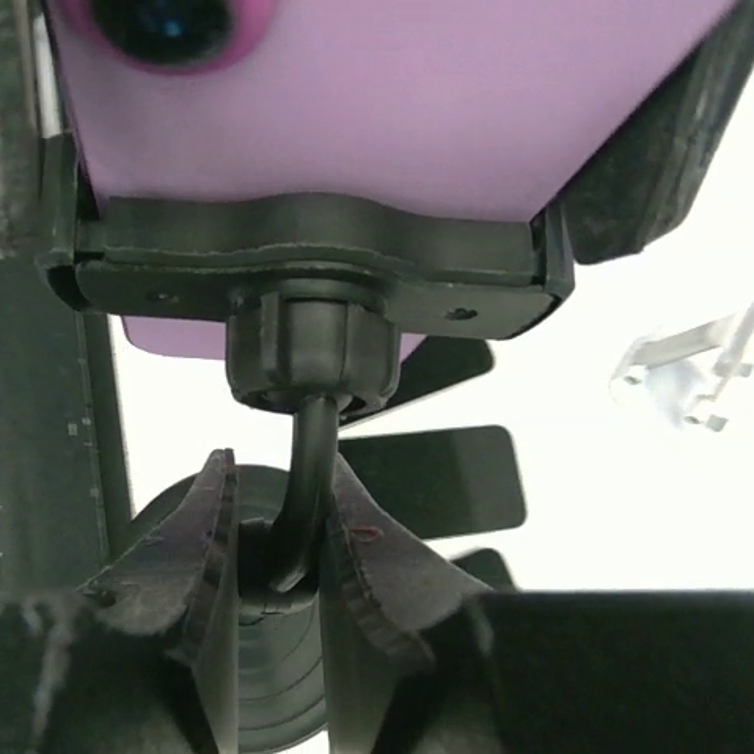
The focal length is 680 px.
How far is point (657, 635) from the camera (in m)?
0.033
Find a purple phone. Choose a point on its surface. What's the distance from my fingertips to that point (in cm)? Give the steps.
Where the fingertips would meet: at (280, 464), depth ≈ 14.9 cm
Purple phone: at (435, 109), depth ≈ 9.2 cm
Forward = object depth − fingertip depth = 9.2 − 14.9 = -5.7 cm
Right of the fingertips ≈ 2.2 cm
Down from the fingertips ≈ -5.5 cm
Total distance = √(forward² + right² + down²) = √((-5.7)² + 2.2² + (-5.5)²) = 8.2 cm
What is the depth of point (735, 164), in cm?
59.1
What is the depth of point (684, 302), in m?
0.536
